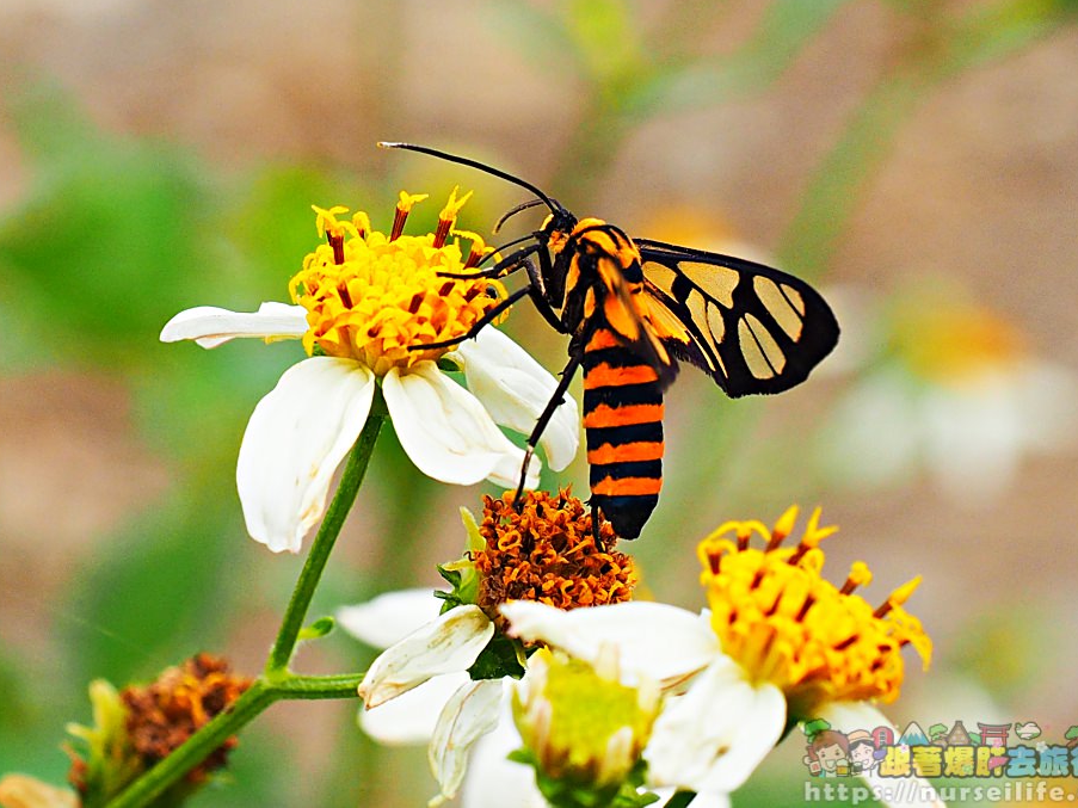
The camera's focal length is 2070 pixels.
Question: Distance between point x=781, y=679 and the white flower petal at x=626, y=631 please
Answer: 0.9 centimetres

Question: Distance between the orange and black insect at x=650, y=333 and the green stem at x=325, y=543 please
A) 3.5 centimetres
B) 2.0 centimetres
Answer: B) 2.0 centimetres

Question: Distance between the white daisy flower at x=380, y=349 and the yellow disc floret at x=804, y=617 please
A) 1.4 centimetres
B) 0.8 centimetres
C) 2.4 centimetres
D) 4.2 centimetres
Answer: C) 2.4 centimetres

Question: Distance between point x=470, y=435 and point x=498, y=549 please
Answer: 0.6 centimetres

